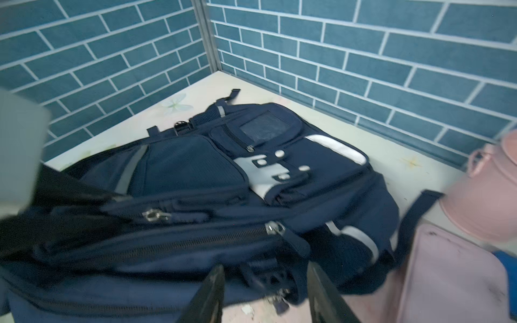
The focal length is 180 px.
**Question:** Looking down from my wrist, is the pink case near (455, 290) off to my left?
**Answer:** Nope.

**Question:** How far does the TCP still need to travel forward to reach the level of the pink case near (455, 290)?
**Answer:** About 0.061 metres.

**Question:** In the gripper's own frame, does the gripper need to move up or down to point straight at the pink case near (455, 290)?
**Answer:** Down.

